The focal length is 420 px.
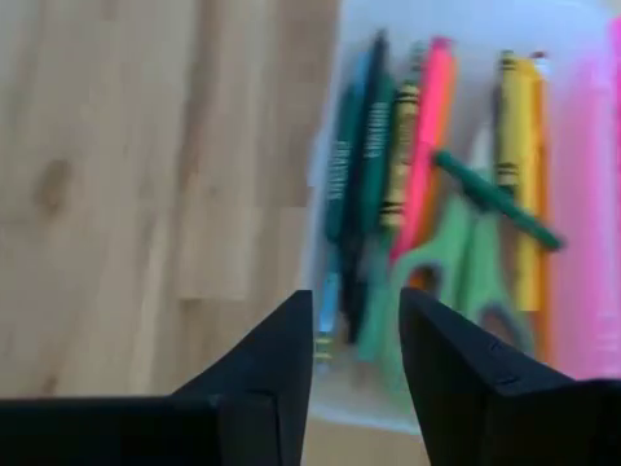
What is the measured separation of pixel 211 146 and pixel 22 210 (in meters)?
0.104

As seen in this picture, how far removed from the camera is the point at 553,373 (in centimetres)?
6.2

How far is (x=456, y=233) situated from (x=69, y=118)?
216 millimetres

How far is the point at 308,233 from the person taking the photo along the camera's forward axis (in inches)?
8.50

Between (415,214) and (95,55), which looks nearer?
(415,214)

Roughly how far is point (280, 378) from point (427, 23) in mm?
249

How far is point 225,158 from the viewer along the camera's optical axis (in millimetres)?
228

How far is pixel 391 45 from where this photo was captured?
0.245 metres

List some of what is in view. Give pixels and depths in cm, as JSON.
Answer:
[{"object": "school supplies", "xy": [436, 194], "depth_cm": 21.4}, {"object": "green-handled scissors", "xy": [462, 259], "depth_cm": 19.9}]

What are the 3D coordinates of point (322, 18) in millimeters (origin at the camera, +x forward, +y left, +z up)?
(252, -7, 128)

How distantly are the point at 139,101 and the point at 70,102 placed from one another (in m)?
0.039

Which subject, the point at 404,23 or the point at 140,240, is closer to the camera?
the point at 140,240

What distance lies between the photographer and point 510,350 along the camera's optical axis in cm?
7.0

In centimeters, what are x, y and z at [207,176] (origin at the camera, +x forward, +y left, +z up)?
(22.5, 5.5, 3.0)

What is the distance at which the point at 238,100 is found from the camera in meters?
0.237

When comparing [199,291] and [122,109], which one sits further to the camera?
[122,109]

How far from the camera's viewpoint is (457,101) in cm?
23.4

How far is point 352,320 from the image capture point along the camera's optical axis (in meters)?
0.194
